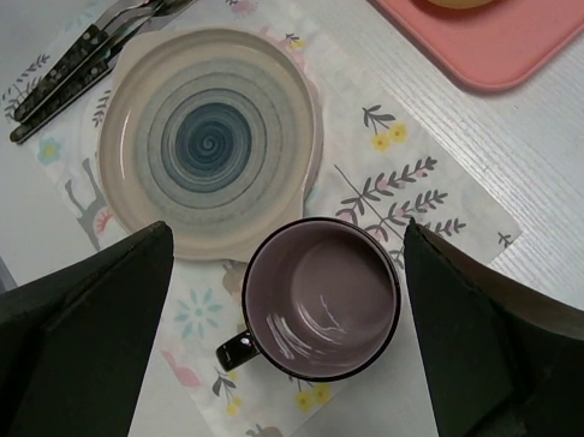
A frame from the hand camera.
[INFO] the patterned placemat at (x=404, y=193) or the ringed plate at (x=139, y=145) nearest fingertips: patterned placemat
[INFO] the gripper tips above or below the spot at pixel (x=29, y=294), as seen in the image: above
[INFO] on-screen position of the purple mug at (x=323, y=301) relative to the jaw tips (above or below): below
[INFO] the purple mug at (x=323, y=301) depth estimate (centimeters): 33.5
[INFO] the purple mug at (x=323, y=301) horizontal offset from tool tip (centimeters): 1.7 to the right
